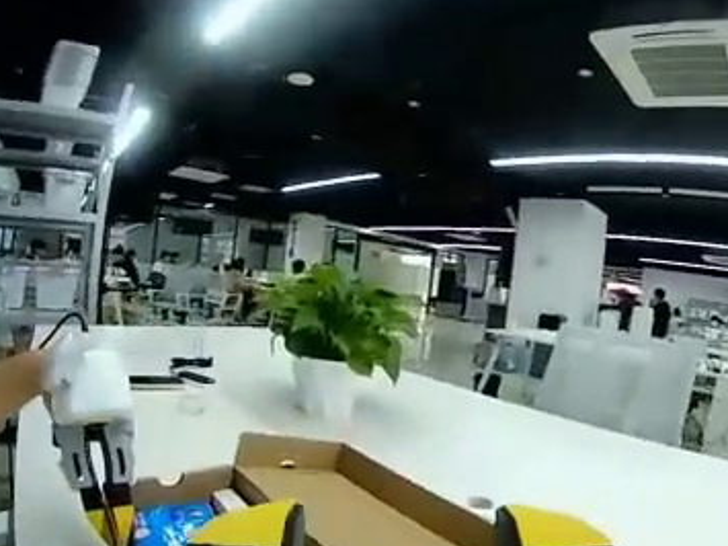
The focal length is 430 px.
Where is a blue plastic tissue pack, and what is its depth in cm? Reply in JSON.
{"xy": [160, 528], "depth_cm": 33.3}
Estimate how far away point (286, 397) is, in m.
1.029
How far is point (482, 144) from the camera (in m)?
4.008
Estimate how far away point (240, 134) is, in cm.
438.2
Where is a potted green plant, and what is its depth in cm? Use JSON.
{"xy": [343, 327], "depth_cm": 88.0}
